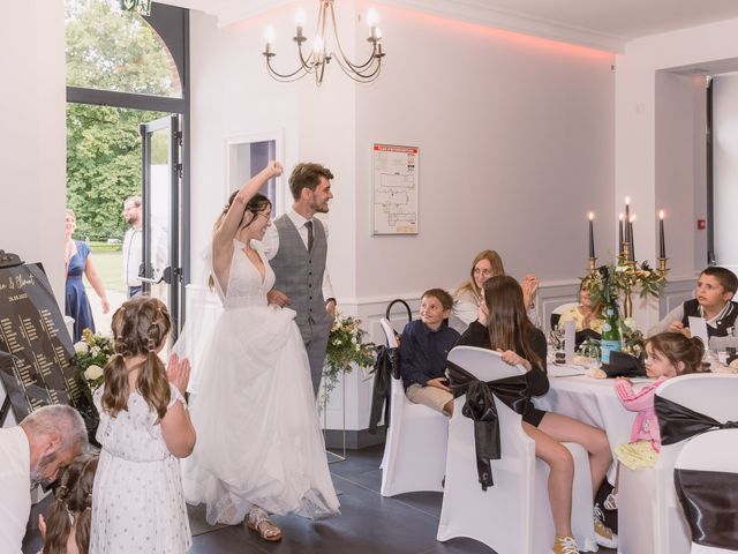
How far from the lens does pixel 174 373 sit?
2.77 m

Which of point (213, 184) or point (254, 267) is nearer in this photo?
point (254, 267)

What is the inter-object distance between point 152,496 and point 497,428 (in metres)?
1.56

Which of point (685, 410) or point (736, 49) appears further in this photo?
point (736, 49)

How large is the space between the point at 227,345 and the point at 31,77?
5.87 feet

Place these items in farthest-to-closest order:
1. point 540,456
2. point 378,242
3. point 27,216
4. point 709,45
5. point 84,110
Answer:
point 84,110 → point 709,45 → point 378,242 → point 27,216 → point 540,456

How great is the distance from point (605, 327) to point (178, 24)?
184 inches

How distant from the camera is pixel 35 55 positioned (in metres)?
4.32

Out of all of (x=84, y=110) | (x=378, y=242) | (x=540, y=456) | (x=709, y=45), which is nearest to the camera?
(x=540, y=456)

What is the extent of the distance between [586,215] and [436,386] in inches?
136

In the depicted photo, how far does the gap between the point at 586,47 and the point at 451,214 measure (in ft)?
7.45

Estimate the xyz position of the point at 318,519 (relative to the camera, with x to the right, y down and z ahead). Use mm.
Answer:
(-258, 1249, 4199)

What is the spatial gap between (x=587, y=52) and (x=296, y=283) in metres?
4.23

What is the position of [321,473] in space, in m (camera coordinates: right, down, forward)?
(-0.25, 1.01, 4.18)

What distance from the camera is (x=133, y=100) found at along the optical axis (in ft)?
22.1

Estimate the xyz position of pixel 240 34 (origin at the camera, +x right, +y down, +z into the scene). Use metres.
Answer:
(-1.02, -1.93, 6.48)

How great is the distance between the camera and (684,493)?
211 cm

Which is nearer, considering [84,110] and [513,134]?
[513,134]

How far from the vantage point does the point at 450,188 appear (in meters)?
6.30

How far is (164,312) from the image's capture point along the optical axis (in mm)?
2699

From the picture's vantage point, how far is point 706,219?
27.5 feet

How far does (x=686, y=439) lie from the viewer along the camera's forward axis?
2.92 meters

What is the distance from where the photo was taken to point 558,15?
660cm
